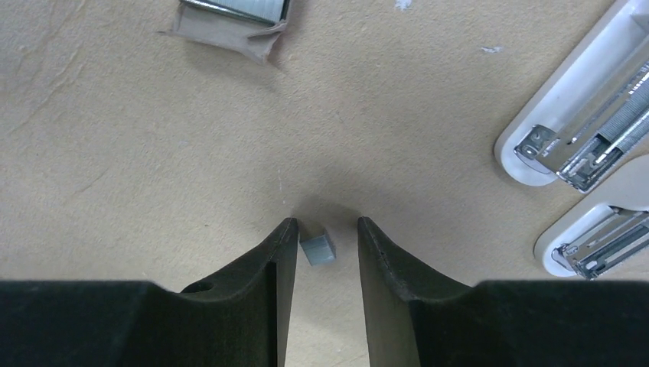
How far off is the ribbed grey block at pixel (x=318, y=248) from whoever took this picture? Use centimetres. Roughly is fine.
15 cm
